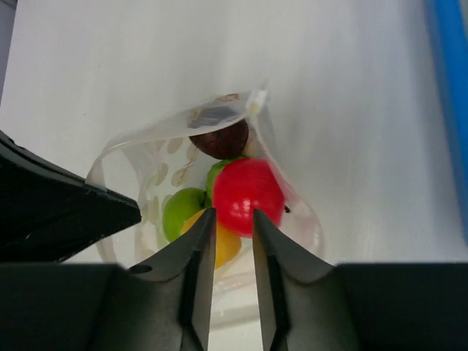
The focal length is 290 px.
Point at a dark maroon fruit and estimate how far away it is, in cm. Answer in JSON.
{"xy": [223, 144], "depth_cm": 31.1}
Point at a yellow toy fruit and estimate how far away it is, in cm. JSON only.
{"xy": [228, 241], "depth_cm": 30.2}
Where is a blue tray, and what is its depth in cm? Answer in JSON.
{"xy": [447, 23], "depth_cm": 22.3}
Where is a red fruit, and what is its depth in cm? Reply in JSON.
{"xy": [246, 186], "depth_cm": 26.2}
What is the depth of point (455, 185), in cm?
30.8
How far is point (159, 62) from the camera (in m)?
0.467
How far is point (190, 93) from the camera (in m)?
0.442
